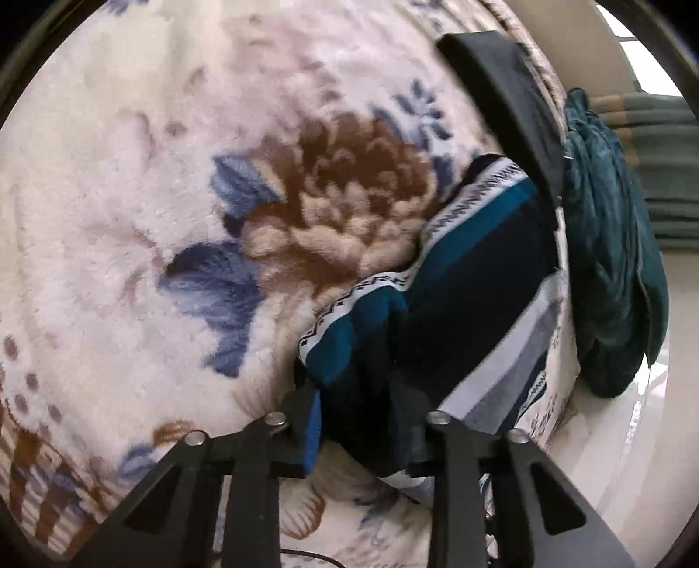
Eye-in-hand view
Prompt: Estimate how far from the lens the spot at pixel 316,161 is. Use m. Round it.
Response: 0.13

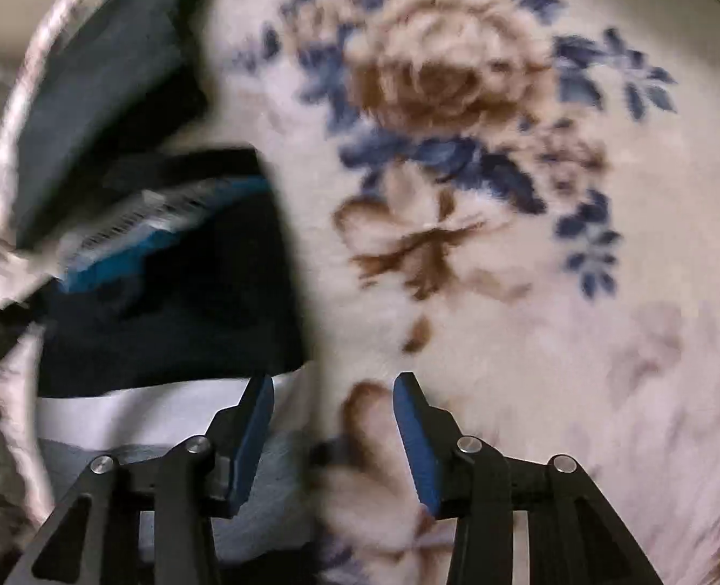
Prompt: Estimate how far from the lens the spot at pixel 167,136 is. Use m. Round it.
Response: 0.15

